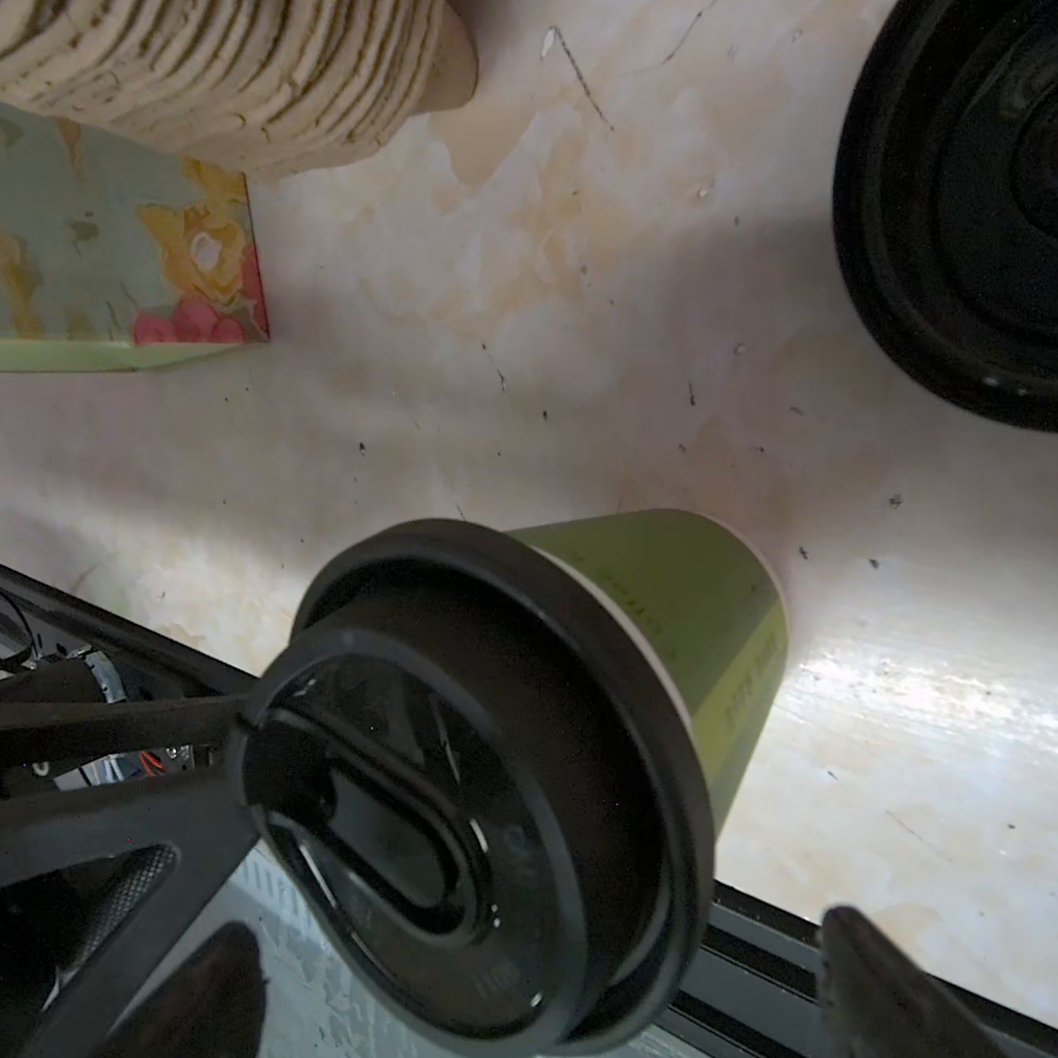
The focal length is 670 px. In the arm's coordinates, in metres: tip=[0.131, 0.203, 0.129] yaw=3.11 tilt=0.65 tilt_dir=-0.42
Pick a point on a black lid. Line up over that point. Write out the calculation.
Black lid: pixel (492, 783)
Spot straight below the gripper: (552, 950)
Error right in the picture ≈ -0.009 m
Error up in the picture ≈ 0.022 m
Picture right, in the arm's axes = (cos(yaw), sin(yaw)) = (cos(3.11), sin(3.11)) = (-1.000, 0.032)
Picture up, in the arm's axes = (-sin(yaw), cos(yaw)) = (-0.032, -1.000)
Move = error right × picture right + error up × picture up = -0.009 × (-1.000, 0.032) + 0.022 × (-0.032, -1.000) = (0.008, -0.022) m
New position = tip + move = (0.131, 0.203) + (0.008, -0.022) = (0.139, 0.181) m
Distance to move = √(0.008² + (-0.022)²) = 0.023 m
Lined up before moving (within 0.02 m)? 0.023 ≥ 0.02, so no
